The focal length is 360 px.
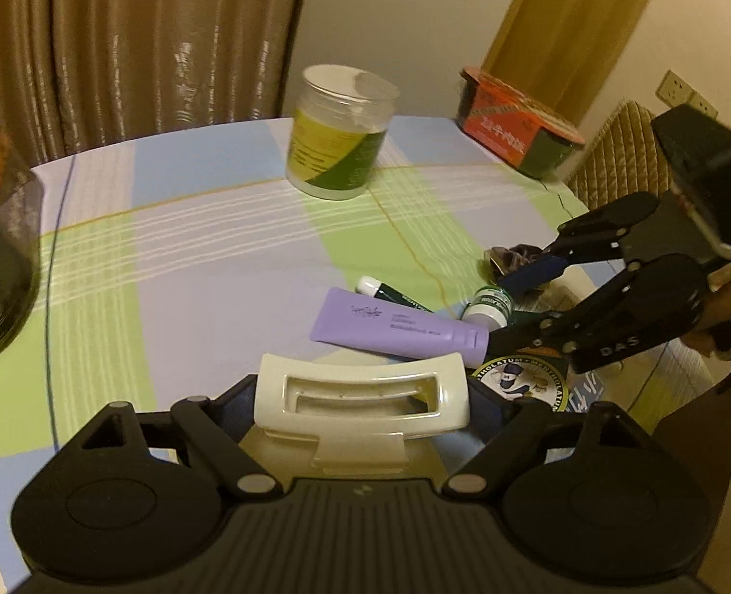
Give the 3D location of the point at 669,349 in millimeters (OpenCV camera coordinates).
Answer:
(390, 67, 337)

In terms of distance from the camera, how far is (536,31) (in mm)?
450

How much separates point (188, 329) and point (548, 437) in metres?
0.196

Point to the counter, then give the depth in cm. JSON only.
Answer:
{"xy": [202, 255], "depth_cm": 23.4}

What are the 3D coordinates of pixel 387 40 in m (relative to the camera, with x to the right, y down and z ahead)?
(0.050, -0.567, 0.651)

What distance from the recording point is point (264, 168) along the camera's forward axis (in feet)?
1.011

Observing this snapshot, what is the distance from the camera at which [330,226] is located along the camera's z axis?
0.935 ft

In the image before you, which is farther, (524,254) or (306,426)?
(524,254)

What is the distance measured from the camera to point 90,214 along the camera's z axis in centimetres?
22.3

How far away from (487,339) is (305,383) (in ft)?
0.428

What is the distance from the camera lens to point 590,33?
492 millimetres

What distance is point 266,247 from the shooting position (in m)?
0.254

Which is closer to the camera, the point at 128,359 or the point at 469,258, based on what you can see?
the point at 128,359

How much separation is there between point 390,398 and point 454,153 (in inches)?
15.24

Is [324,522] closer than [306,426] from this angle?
Yes

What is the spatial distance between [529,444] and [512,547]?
0.109ft

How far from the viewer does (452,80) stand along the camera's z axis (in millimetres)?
559

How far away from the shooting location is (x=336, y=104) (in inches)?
9.40
